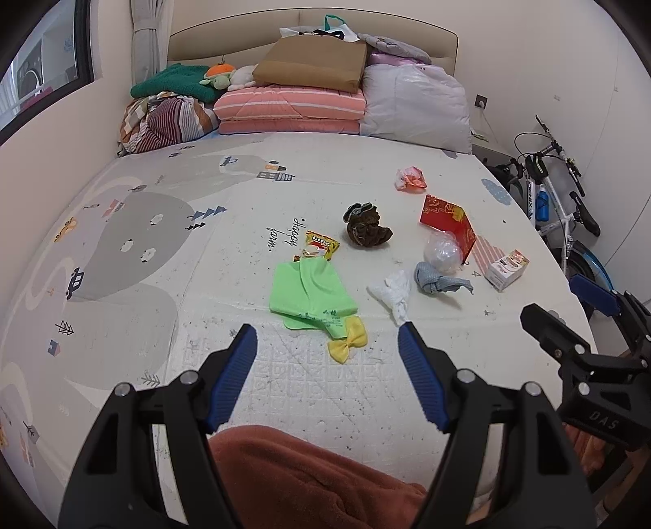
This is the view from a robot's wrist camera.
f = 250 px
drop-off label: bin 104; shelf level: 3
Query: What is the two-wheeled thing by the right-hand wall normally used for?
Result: Riding from place to place.
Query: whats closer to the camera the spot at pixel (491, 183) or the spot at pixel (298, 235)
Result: spot at pixel (298, 235)
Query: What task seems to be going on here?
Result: Picking up or sorting small scattered items with grippers.
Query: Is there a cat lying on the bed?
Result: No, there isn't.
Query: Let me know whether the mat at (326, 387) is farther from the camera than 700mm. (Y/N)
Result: N.
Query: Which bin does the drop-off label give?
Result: The drop-off label gives bin 104.
